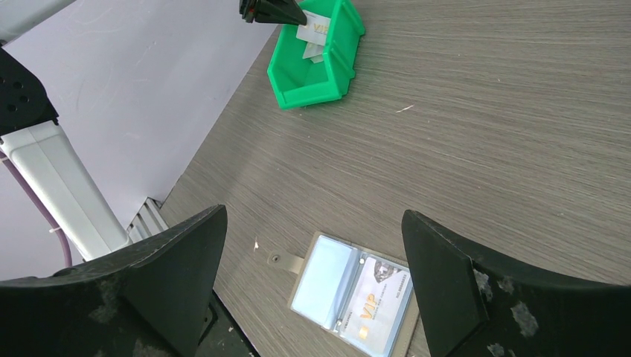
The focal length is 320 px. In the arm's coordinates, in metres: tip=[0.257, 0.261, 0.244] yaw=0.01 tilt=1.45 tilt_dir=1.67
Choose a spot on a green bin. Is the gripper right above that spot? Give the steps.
Green bin: at (295, 78)
Where the gripper would land: (449, 298)
Offset right in the picture ≈ -0.172 m
Offset up in the picture ≈ 0.374 m
Picture right, in the arm's axes = (cos(yaw), sin(yaw)) = (cos(0.01), sin(0.01)) = (1.000, 0.010)
Picture up, in the arm's axes = (-sin(yaw), cos(yaw)) = (-0.010, 1.000)
Move = offset right * picture right + offset up * picture up = -0.172 * (1.000, 0.010) + 0.374 * (-0.010, 1.000) = (-0.176, 0.372) m
New position = tip + move = (0.257, 0.261) + (-0.176, 0.372) = (0.081, 0.633) m
Length of the move = sqrt((-0.176)^2 + 0.372^2) = 0.412 m
Lined up (within 0.02 m)? 0.412 >= 0.02, so no
